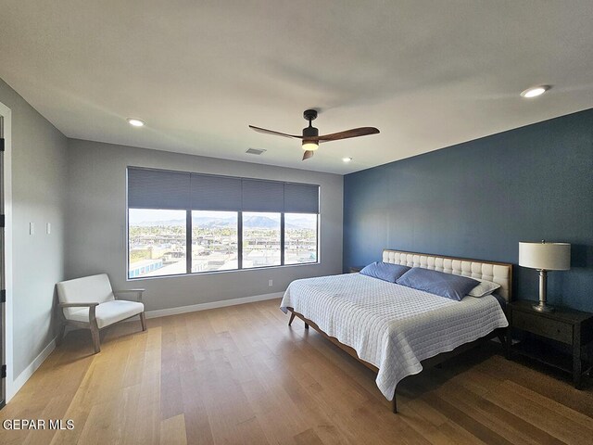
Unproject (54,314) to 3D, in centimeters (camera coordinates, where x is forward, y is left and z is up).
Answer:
(292, 289, -110)

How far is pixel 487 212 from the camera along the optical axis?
3273mm

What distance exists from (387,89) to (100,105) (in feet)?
8.98

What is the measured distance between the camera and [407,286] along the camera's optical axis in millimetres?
3398

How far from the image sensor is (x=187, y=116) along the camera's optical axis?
8.76ft

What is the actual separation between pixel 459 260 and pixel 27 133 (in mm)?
5252

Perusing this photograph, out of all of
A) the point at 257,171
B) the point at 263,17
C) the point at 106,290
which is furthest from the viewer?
the point at 257,171

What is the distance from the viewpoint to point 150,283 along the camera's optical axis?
3863 mm

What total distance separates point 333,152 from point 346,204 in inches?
76.0

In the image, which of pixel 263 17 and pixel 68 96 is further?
pixel 68 96

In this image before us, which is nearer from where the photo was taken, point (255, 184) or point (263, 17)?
point (263, 17)

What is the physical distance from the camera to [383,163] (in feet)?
15.5

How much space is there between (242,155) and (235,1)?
116 inches

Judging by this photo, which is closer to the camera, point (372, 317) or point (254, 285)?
point (372, 317)

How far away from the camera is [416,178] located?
418 cm

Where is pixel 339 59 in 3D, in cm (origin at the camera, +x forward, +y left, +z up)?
(173, -30, 115)

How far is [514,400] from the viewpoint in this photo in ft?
6.87

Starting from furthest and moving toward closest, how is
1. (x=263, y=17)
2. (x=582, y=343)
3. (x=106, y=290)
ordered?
1. (x=106, y=290)
2. (x=582, y=343)
3. (x=263, y=17)

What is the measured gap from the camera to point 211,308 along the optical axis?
4.29 meters

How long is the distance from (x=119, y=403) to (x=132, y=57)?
2.69 meters

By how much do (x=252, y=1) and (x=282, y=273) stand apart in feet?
14.2

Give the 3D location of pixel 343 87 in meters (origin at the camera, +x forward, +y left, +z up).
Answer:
(2.07, -0.40, 1.14)

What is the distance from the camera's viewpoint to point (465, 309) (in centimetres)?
253
